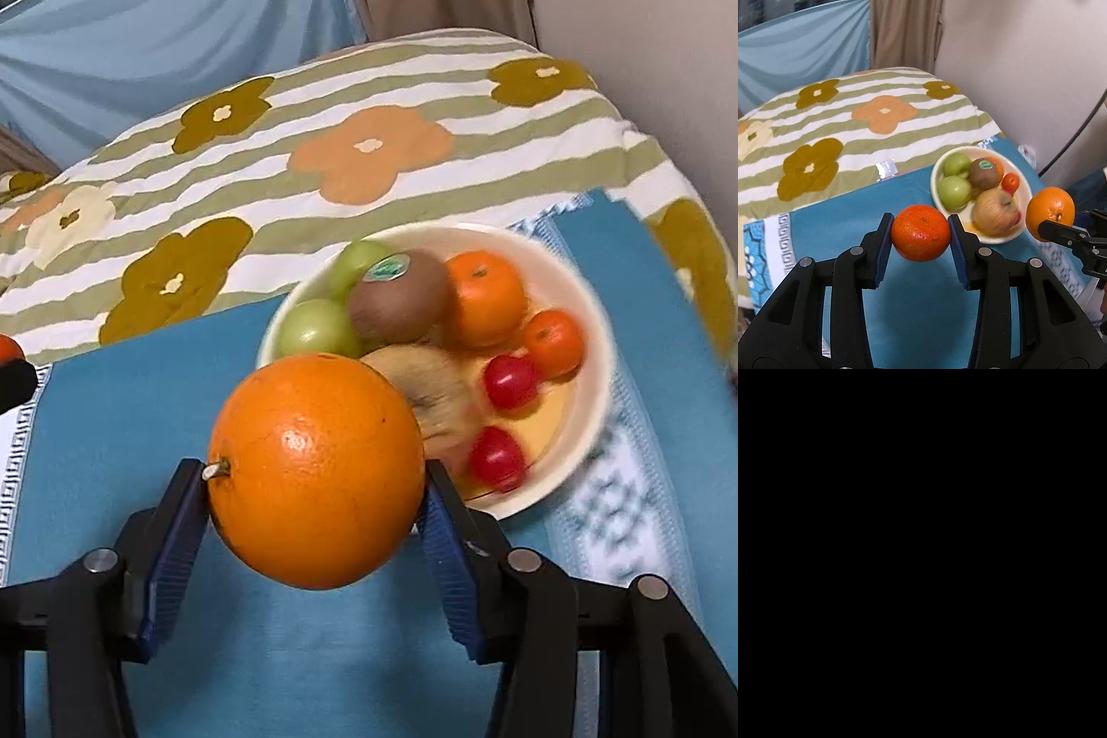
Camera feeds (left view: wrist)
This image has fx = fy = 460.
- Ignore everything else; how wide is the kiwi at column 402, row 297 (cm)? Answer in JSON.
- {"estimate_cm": 5.3}
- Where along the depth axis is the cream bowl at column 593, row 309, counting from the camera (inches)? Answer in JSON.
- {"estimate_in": 8.7}
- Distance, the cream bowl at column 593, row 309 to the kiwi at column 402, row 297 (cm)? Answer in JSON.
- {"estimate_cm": 11.5}
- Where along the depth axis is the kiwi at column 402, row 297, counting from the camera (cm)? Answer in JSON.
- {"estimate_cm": 21.2}
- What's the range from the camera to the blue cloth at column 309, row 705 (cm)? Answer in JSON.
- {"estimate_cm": 18.5}
